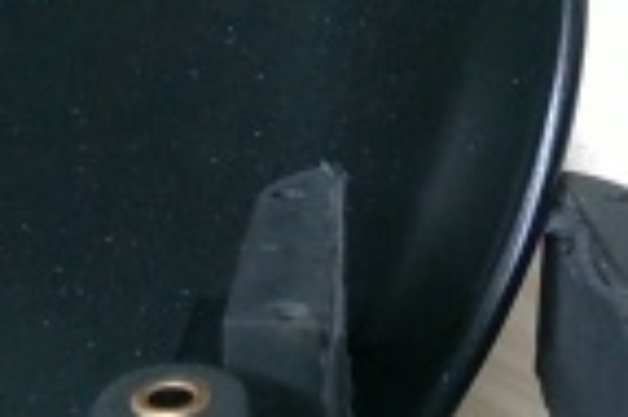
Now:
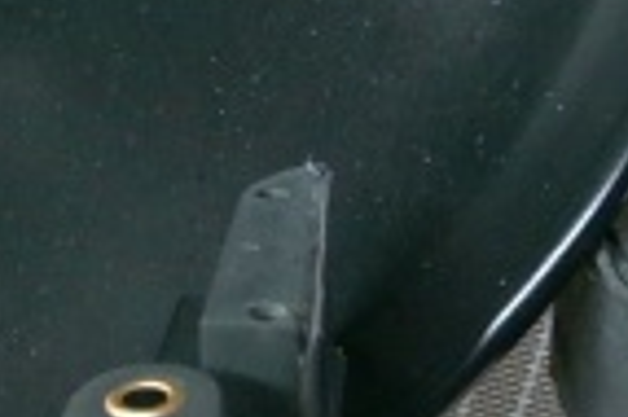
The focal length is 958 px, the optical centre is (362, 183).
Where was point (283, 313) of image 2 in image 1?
moved
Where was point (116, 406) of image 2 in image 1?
on the gripper
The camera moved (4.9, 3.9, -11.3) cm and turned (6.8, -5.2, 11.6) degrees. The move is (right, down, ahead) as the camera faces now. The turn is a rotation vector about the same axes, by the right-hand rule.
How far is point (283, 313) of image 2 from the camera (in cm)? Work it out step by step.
Same point in image 1: it moved, so can't triangulate
Depth by eye ≈ 7.4 cm
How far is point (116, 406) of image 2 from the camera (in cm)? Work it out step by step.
Same point in image 1: it moves with the camera, so can't triangulate
Depth by eye ≈ 7.0 cm
